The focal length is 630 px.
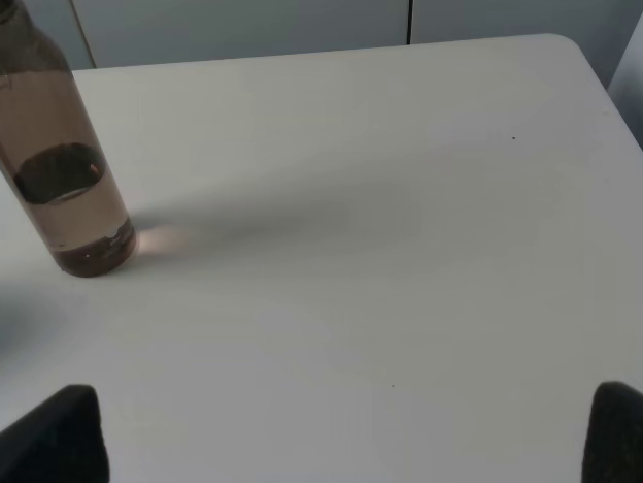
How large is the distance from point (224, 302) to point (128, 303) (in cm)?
6.9

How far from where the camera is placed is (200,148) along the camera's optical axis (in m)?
0.561

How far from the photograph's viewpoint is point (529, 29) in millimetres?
730

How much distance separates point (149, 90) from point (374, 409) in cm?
38.7

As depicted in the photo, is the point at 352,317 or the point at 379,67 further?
the point at 379,67

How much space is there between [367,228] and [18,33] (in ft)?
0.900

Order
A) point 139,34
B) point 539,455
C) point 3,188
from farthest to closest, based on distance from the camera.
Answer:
point 139,34, point 3,188, point 539,455

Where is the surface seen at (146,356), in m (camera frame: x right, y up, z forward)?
(-0.118, -0.078, 0.428)

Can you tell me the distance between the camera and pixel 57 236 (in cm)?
42.7

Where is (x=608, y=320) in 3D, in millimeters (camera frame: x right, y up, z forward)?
(196, -54, 431)

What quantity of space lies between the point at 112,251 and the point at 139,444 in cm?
14.1

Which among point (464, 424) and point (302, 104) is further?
point (302, 104)

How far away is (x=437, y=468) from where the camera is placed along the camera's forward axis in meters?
0.376

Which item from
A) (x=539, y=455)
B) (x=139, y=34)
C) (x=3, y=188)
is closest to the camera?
(x=539, y=455)

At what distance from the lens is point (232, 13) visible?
72.6cm

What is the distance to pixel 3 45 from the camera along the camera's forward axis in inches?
12.76

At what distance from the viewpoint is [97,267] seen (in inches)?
18.11

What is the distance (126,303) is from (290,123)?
0.229 metres

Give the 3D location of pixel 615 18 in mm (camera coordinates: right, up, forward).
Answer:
(332, 252, 714)

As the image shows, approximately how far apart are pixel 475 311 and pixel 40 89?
1.017 ft

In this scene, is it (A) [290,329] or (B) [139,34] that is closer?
(A) [290,329]

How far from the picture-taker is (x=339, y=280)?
465mm

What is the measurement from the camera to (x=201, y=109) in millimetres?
595
